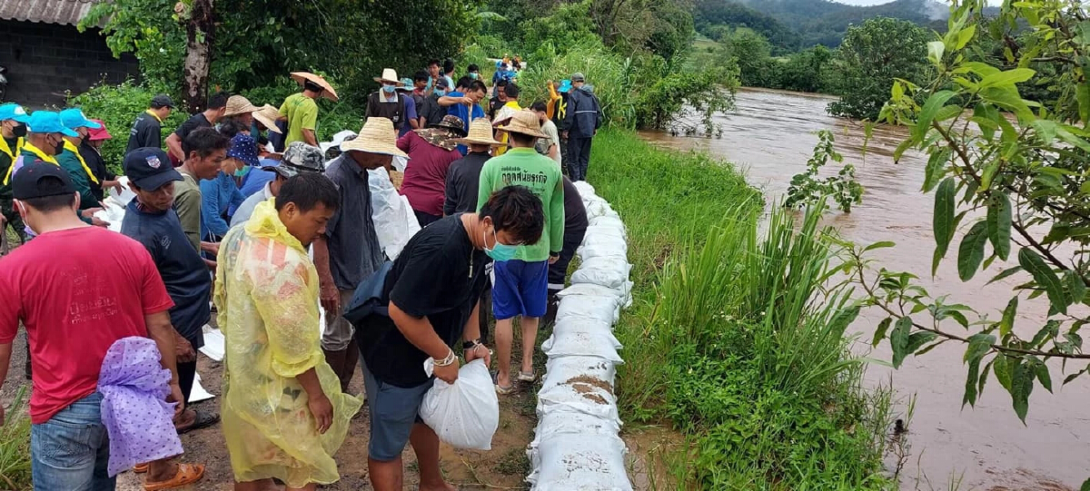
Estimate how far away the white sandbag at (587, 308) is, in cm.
394.8
